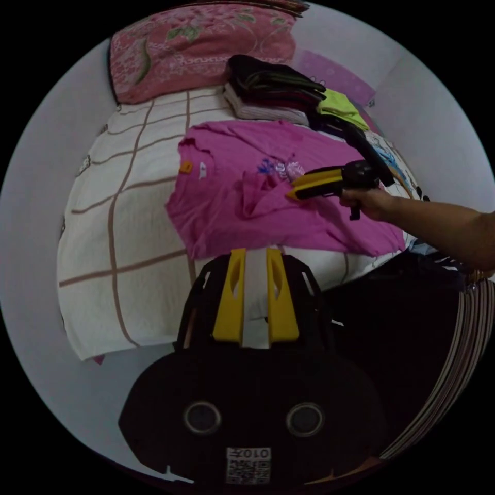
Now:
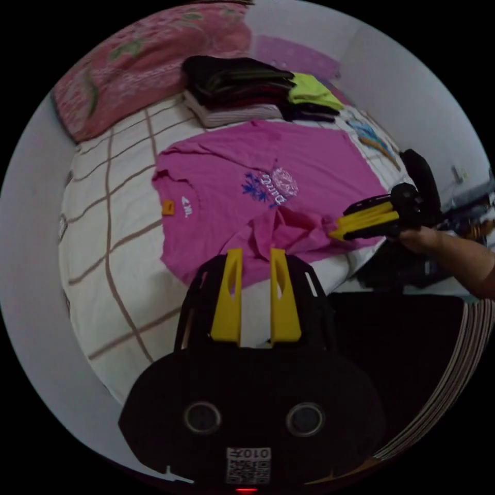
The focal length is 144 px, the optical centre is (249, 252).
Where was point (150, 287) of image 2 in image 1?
[145, 230]
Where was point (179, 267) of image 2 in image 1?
[179, 216]
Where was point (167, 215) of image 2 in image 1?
[183, 173]
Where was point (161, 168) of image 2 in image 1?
[189, 136]
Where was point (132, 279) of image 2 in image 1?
[131, 219]
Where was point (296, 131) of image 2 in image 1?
[318, 139]
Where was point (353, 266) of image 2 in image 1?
[352, 270]
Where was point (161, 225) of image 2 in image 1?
[175, 180]
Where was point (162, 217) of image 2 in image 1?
[178, 173]
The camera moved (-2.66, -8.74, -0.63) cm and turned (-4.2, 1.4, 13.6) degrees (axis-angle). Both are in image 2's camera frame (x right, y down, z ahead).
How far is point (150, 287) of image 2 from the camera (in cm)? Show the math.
In image 1: (145, 230)
Lens distortion: too large to triangulate
Depth ≈ 26.3 cm
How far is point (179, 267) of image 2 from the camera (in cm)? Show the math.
In image 1: (179, 216)
Lens distortion: too large to triangulate
Depth ≈ 27.6 cm
